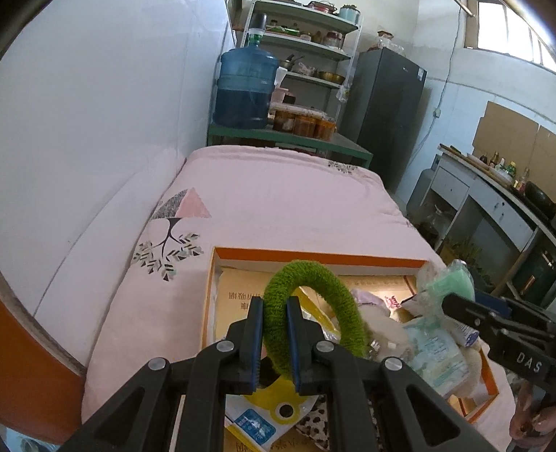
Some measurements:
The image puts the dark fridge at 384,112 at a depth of one hundred seventy-four centimetres.
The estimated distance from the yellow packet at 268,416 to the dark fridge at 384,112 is two hundred twenty-seven centimetres.
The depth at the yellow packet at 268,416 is nine centimetres.
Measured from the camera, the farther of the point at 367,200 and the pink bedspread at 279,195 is the point at 367,200.
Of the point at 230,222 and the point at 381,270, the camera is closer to the point at 381,270.
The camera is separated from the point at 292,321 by nine centimetres.
